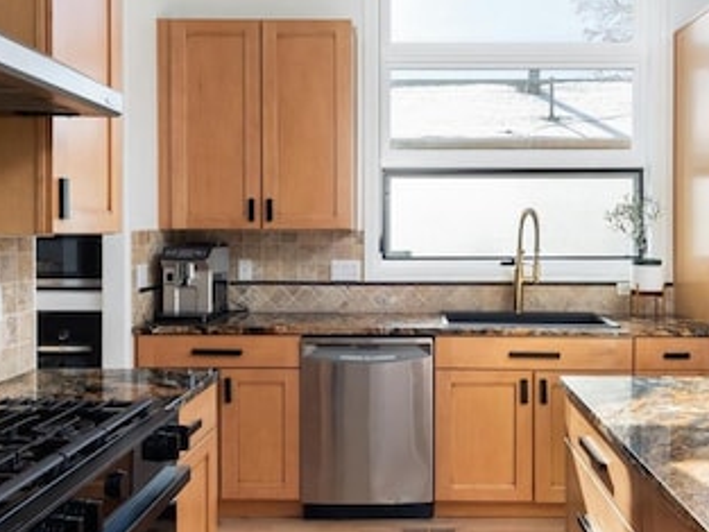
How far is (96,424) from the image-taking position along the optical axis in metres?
1.87

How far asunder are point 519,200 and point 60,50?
2719 mm

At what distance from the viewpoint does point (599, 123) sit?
4.22m

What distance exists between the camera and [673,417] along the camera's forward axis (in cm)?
189

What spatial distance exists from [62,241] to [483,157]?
2.14 metres

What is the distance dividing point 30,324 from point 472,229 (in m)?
2.40

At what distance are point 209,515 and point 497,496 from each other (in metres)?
1.61

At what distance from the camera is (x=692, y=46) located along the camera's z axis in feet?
12.6

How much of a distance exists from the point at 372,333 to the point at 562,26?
6.56 feet

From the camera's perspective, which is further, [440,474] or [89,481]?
[440,474]

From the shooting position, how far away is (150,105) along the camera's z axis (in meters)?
3.94

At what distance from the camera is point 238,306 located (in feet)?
14.3

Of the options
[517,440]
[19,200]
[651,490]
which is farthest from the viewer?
[517,440]

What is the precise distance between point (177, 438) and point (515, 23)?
10.3ft

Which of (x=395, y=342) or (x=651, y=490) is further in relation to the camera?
(x=395, y=342)

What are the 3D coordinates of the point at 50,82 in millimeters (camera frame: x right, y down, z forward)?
(-618, -377, 1699)

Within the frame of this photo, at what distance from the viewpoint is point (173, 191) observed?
4.00 metres

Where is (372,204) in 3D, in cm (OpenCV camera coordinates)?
(10, -33, 432)

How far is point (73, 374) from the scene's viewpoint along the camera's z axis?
254 centimetres

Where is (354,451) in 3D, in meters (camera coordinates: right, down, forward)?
(0.01, 0.84, 3.63)

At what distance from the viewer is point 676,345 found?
3512 mm

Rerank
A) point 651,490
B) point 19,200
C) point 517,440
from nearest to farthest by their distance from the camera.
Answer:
point 651,490 → point 19,200 → point 517,440
